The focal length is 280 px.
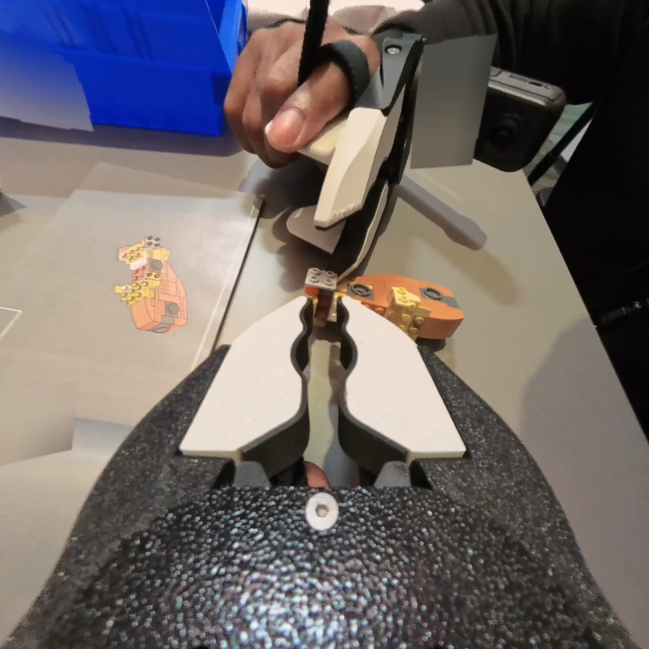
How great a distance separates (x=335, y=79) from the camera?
0.402 ft

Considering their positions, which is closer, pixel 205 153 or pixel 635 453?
pixel 635 453

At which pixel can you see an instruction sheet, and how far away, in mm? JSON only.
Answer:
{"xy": [103, 296], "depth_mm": 165}

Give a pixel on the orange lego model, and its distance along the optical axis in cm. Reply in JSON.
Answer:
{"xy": [407, 306], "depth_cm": 14.6}

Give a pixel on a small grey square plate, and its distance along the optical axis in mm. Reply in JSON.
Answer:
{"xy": [322, 278], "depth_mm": 142}

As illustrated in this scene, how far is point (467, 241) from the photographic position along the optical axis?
236mm

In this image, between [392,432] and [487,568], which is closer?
[487,568]

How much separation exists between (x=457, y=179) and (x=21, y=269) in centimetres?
34.9

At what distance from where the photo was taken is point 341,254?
0.529 ft

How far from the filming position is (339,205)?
0.115 m

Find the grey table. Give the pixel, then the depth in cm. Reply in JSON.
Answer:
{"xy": [496, 385], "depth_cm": 17.9}

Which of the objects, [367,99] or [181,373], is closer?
[367,99]

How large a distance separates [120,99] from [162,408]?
0.271 m

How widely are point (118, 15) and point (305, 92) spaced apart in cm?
15.9

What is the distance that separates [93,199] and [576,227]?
422mm

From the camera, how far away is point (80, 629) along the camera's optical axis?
38mm

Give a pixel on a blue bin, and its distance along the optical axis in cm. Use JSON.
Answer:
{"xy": [121, 64], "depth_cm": 19.5}

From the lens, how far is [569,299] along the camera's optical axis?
0.729ft

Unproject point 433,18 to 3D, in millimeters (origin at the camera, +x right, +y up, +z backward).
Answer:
(95, 268, -240)

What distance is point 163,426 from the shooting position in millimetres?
68

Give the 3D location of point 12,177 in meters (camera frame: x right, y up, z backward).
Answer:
(-0.222, 0.104, -0.197)

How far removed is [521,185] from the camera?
284mm
